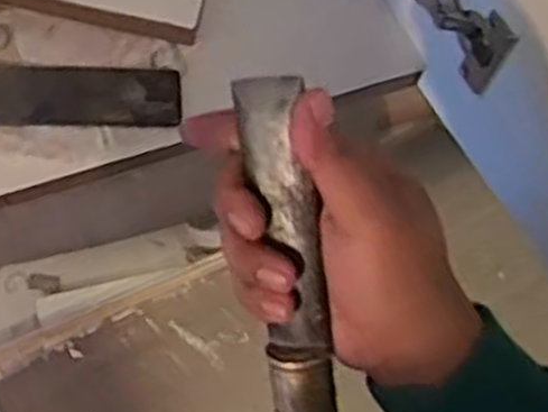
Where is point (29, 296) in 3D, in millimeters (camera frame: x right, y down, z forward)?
(-312, 116, 1146)

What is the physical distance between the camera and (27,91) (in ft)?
1.858

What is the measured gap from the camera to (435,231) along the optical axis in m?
0.402

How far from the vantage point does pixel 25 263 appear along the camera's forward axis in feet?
3.793

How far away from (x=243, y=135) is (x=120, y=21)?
21.3 cm

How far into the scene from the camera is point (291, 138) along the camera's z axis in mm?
392

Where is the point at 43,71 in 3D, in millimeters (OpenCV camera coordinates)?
(-151, -87, 571)

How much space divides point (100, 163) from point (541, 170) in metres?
0.272

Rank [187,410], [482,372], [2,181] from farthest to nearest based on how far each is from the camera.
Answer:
[187,410]
[2,181]
[482,372]

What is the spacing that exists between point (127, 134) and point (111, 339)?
1.921 feet

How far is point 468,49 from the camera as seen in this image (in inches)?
21.92

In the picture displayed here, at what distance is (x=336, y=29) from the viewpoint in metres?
0.647

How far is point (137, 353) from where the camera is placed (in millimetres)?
1097

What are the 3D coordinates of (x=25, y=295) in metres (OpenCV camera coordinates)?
(-0.318, 0.115, 1.147)

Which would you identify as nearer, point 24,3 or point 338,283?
point 338,283

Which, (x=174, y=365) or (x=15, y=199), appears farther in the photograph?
(x=174, y=365)

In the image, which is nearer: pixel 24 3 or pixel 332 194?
pixel 332 194

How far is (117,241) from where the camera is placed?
3.754 ft

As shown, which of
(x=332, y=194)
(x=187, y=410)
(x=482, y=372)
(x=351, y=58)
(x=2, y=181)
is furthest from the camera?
(x=187, y=410)

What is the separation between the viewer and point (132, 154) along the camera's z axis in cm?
56.6

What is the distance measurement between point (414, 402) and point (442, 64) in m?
0.235

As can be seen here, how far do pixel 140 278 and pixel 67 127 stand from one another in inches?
22.96

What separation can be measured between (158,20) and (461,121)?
0.208m
